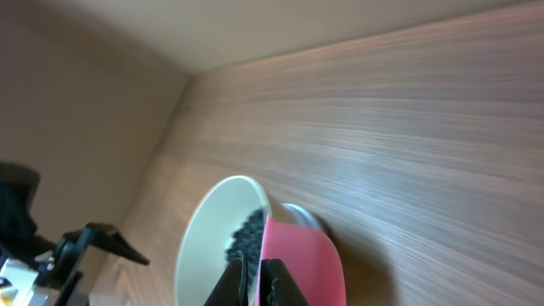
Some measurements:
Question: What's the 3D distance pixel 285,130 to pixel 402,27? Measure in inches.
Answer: Roughly 8 in in a straight line.

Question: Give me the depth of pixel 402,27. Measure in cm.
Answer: Depth: 40 cm.

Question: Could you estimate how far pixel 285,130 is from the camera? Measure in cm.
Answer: That's 50 cm.

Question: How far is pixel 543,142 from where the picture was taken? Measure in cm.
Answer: It's about 24 cm away.

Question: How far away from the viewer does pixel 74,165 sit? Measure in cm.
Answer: About 89 cm.

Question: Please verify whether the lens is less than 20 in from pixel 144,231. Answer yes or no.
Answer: no

